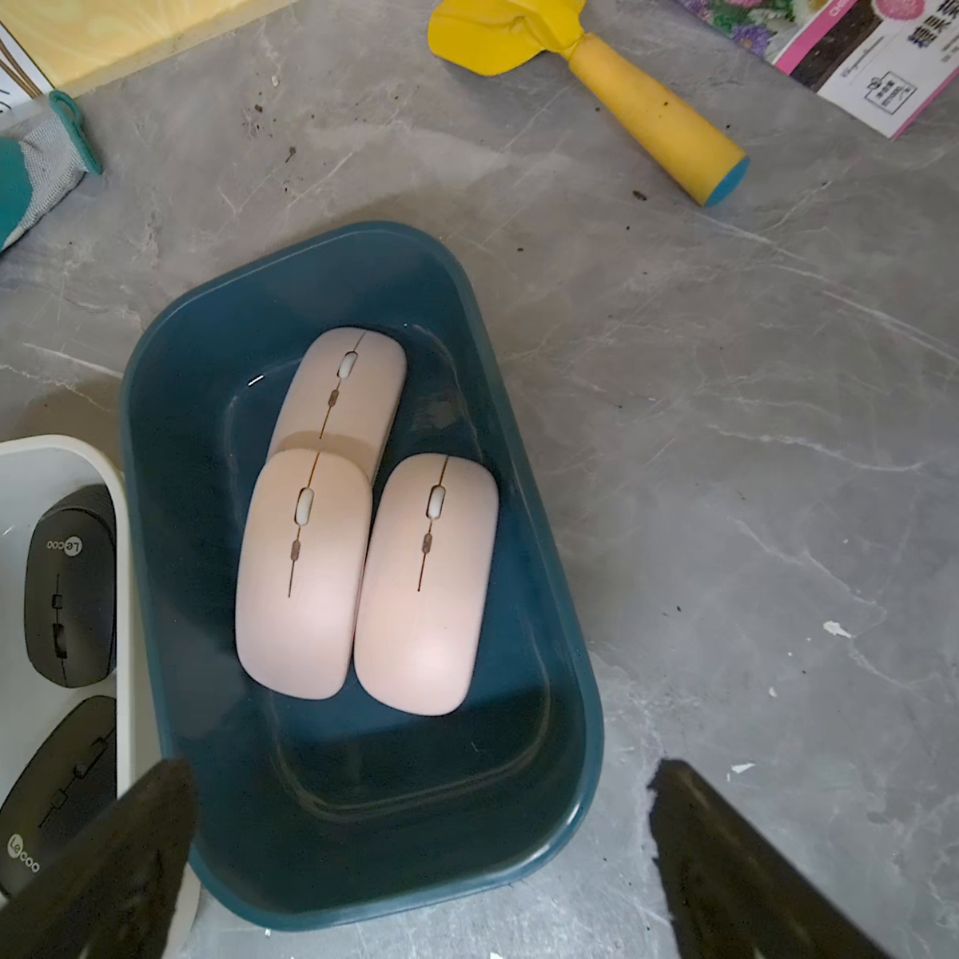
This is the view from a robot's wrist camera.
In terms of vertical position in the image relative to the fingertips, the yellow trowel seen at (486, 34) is further up.
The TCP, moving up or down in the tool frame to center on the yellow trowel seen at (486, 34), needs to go 160 mm up.
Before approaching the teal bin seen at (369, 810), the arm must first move 18 mm to the left and 146 mm down.
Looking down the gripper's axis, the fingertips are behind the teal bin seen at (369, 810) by 94 mm.
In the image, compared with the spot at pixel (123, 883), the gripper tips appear higher.
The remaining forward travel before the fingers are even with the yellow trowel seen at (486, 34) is 301 mm.
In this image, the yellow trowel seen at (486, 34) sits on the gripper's right.
